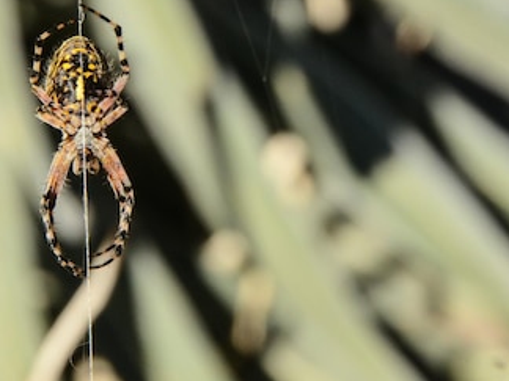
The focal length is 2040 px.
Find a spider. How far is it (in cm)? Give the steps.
Location: (84, 126)
Opposite edges: (74, 19), (93, 267)
Span in the image = √((93 - 74)² + (267 - 19)²) = 249 px
Physical span ≈ 3.5 cm
Depth = focal length · physical span / span in the image = 2040 · 3.5 / 249 = 28.7 cm
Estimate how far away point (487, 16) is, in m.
0.310
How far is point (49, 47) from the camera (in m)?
0.287
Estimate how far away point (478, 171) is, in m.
0.312
